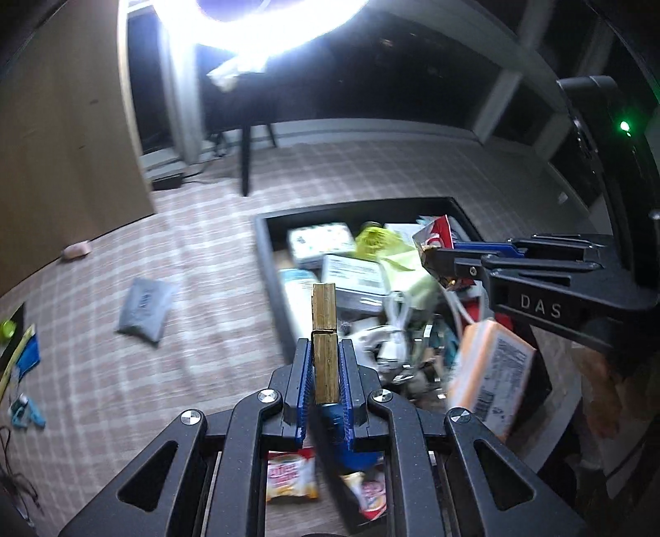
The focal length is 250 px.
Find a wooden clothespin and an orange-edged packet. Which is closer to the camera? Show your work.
Wooden clothespin: at (325, 343), depth: about 12.9 cm
Orange-edged packet: at (491, 372), depth: about 20.7 cm
Comparison: 12.9 < 20.7
Closer to the camera: wooden clothespin
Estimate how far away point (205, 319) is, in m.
0.289
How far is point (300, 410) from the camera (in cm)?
7.2
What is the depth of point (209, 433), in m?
0.060
